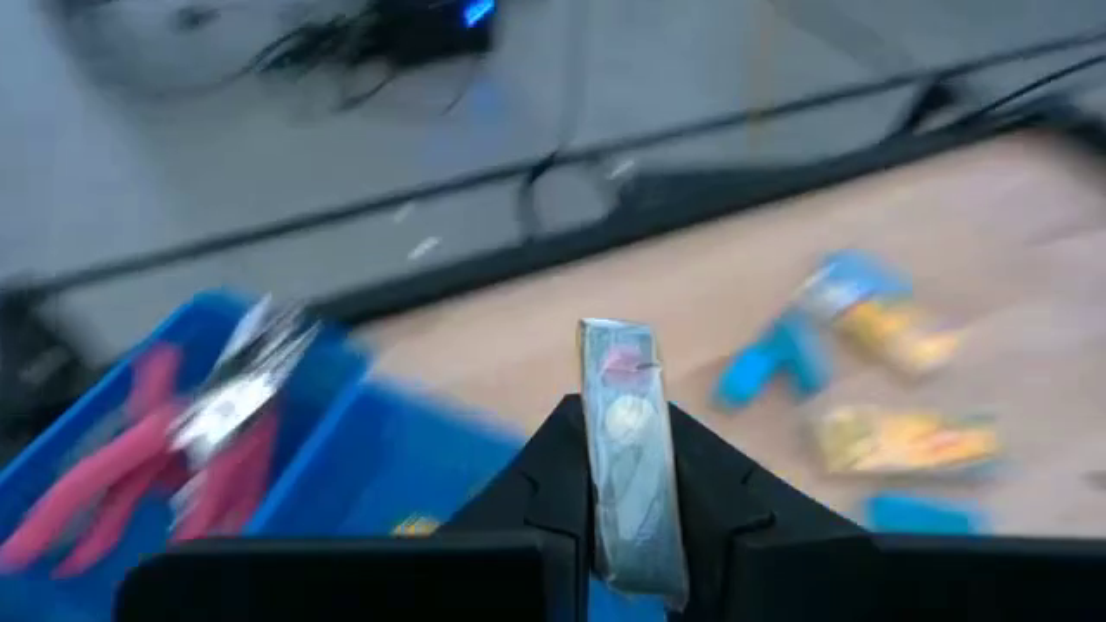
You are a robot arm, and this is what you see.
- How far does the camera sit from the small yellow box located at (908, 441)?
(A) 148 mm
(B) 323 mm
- B
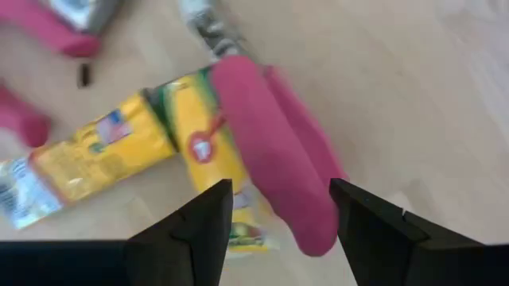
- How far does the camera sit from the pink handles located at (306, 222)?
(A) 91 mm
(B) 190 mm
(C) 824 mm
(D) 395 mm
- A
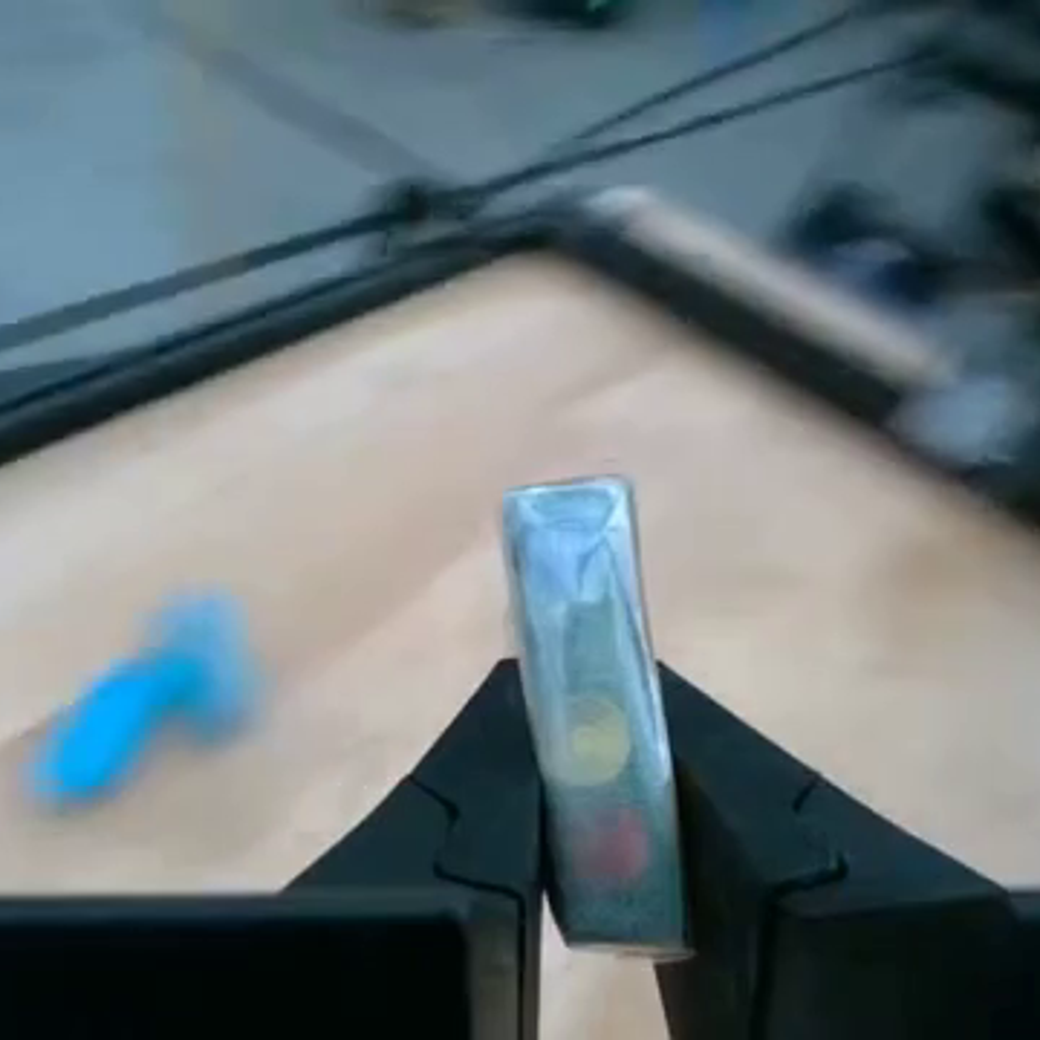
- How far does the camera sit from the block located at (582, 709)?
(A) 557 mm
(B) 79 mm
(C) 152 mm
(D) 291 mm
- B
